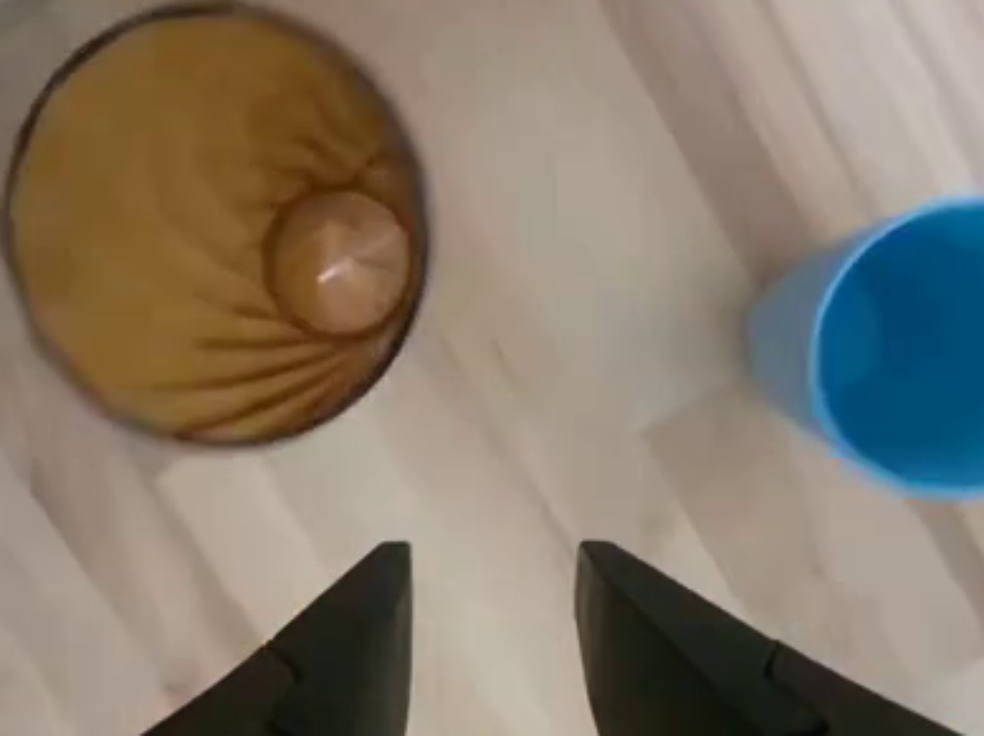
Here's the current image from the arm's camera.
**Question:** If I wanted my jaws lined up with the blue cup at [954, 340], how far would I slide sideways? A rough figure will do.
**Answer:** Estimate: 16 centimeters right.

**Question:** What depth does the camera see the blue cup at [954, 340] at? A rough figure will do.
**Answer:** Somewhere near 27 centimeters.

